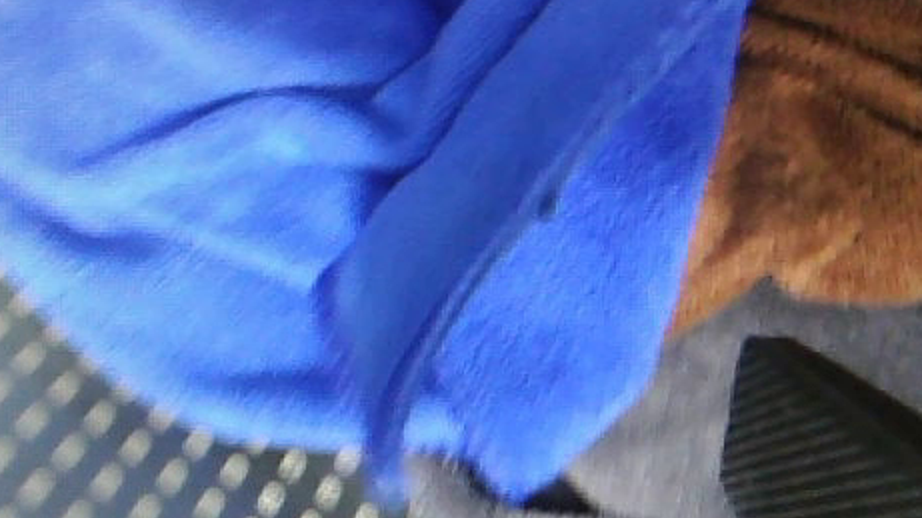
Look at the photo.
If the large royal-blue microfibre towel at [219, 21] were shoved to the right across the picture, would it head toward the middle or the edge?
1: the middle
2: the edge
1
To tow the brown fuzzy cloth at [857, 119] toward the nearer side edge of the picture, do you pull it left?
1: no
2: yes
1
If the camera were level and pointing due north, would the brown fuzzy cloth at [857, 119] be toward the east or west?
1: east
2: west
1
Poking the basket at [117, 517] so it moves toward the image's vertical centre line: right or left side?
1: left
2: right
1
